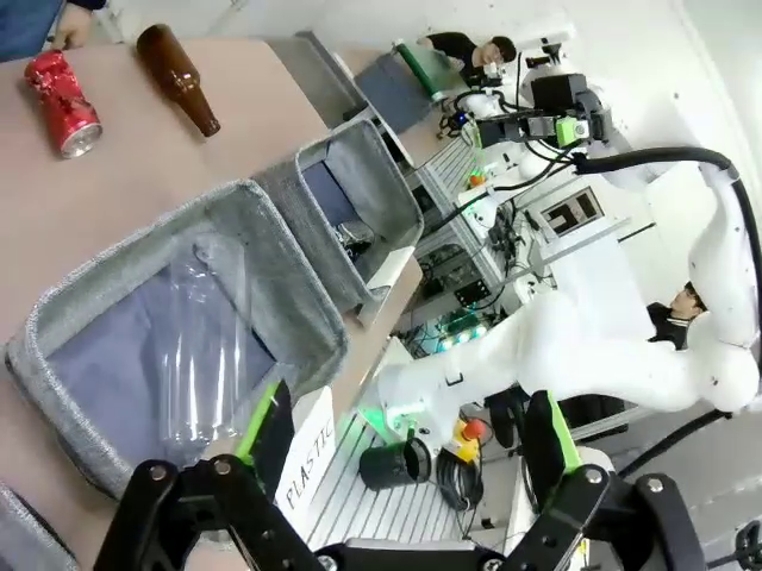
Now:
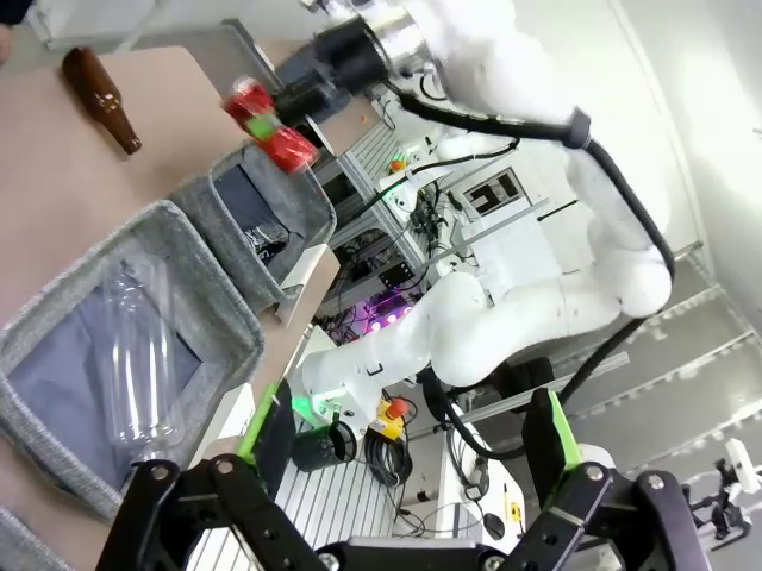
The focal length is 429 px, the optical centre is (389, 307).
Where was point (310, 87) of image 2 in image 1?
moved
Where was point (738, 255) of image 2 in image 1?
out of view
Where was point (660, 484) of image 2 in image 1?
on the gripper
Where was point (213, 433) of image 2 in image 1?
hidden
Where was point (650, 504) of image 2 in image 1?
on the gripper
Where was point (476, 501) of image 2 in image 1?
hidden
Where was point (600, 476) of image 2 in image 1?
on the gripper
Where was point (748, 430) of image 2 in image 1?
out of view
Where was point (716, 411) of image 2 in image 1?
out of view
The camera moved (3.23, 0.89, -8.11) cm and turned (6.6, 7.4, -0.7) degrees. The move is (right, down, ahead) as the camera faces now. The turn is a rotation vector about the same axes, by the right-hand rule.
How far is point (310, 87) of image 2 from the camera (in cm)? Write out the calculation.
In image 1: it moved, so can't triangulate
Depth ≈ 39.5 cm
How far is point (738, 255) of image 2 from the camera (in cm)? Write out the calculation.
In image 1: out of view, so can't triangulate
Depth ≈ 231.7 cm
